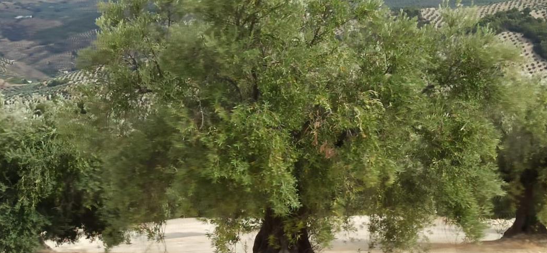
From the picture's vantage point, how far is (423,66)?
14.1m

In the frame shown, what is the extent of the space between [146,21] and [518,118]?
1426cm

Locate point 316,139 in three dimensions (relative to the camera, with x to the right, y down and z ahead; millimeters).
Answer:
(870, 269, 12163)

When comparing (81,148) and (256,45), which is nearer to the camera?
(256,45)

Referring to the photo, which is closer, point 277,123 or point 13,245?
point 277,123

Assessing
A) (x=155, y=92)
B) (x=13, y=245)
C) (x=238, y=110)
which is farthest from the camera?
(x=13, y=245)

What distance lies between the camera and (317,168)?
43.0 feet

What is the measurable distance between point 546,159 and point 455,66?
38.3ft

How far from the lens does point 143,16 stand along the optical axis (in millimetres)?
14986

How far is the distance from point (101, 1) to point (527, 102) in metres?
11.3

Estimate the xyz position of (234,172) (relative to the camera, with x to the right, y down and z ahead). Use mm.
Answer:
(-766, 910, 11866)

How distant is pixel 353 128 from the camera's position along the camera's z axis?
1258 centimetres

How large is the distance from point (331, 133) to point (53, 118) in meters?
15.0

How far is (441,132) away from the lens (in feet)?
44.9

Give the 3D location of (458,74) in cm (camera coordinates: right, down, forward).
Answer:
(448, -125, 1450)

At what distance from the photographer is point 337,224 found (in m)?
14.6

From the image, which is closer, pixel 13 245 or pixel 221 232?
pixel 221 232

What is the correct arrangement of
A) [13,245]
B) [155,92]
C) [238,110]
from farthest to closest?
[13,245] > [155,92] > [238,110]

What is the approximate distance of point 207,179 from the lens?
499 inches

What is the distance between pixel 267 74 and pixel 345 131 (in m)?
2.11

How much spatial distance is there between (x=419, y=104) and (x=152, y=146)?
6.13 m

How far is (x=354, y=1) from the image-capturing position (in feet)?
45.6

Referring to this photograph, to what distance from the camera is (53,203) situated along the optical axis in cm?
2489
